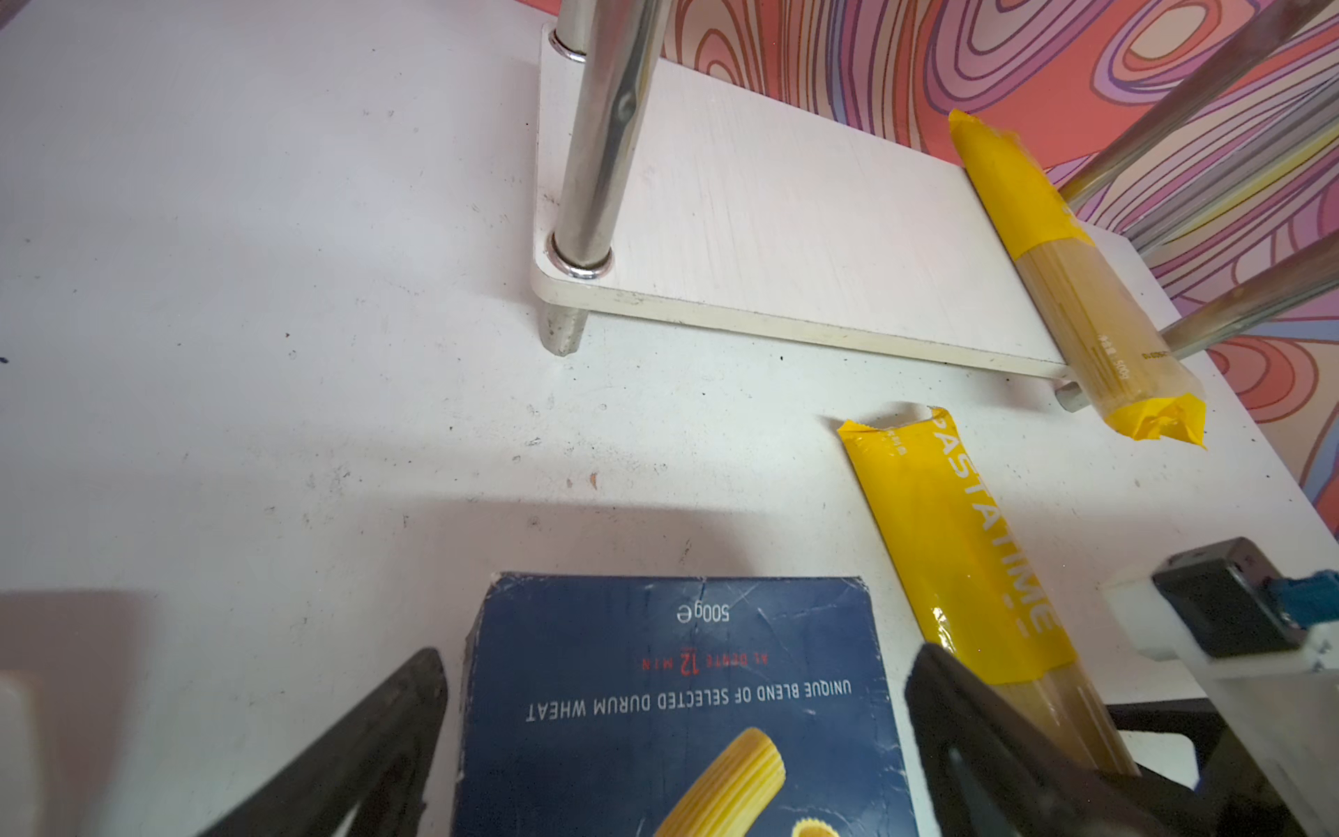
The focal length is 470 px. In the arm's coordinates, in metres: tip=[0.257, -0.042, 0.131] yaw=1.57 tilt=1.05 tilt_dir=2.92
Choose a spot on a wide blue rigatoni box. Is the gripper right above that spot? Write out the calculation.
Wide blue rigatoni box: at (674, 724)
Going straight down, the gripper lands at: (606, 692)
Error right in the image ≈ 0.022 m
Error up in the image ≈ -0.008 m
Image right, in the arm's axes = (cos(yaw), sin(yaw)) = (cos(1.57), sin(1.57)) = (0.001, 1.000)
Image up, in the arm's axes = (-sin(yaw), cos(yaw)) = (-1.000, 0.001)
Move = error right × image right + error up × image up = 0.022 × (0.001, 1.000) + (-0.008) × (-1.000, 0.001) = (0.008, 0.022) m
Target = tip + move = (0.257, -0.042) + (0.008, 0.022) = (0.265, -0.020) m
Distance to move = √(0.008² + 0.022²) = 0.023 m
Lined up (within 0.02 m)? 0.023 ≥ 0.02, so no
